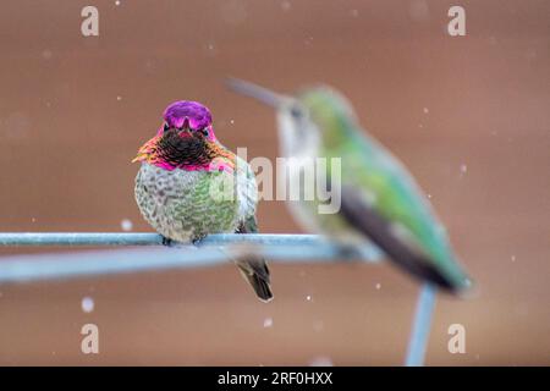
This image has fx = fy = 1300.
> Any idea how wide the blurred green hummingbird @ column 361, row 185 is? Round it. Reply in plain English.
The estimated width of the blurred green hummingbird @ column 361, row 185 is 0.03 meters.
> The blurred green hummingbird @ column 361, row 185 — how long is it? Round it. Reply in plain English.
The physical length of the blurred green hummingbird @ column 361, row 185 comes to roughly 0.09 meters.
> Estimate how far from the lens the blurred green hummingbird @ column 361, row 185 is. Round it. Reply in plain English.
The blurred green hummingbird @ column 361, row 185 sits 0.39 meters from the camera.
